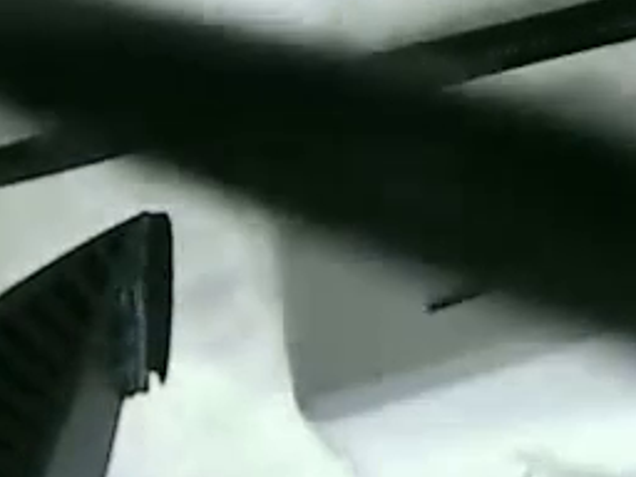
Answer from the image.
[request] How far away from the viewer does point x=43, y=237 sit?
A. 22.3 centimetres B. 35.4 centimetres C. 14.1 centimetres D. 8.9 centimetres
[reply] C.
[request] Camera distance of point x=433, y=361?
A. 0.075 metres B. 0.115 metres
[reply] B.
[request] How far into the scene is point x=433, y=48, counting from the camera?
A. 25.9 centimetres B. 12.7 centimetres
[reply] B.
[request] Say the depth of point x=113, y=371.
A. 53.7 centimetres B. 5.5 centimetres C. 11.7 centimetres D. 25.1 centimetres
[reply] C.
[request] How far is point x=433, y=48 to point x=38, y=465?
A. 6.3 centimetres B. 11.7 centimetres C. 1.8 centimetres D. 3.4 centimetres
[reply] A.
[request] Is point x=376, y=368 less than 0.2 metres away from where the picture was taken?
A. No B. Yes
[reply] B.
